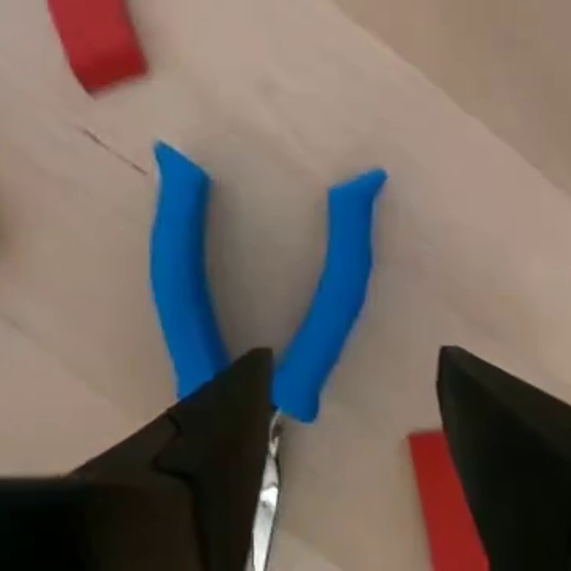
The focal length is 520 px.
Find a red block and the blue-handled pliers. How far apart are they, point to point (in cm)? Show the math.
Red block: at (94, 24), depth: about 14.4 cm
Blue-handled pliers: at (195, 346), depth: about 14.6 cm
Offset in the image plane: about 9.5 cm
Depth offset = 14.6 - 14.4 = 0.2 cm
Straight-line distance = sqrt(offset in the image plane^2 + depth offset^2) = sqrt(9.5^2 + 0.2^2) = 9.5 cm
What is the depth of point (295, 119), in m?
0.151
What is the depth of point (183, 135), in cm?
15.3
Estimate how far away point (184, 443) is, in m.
0.065
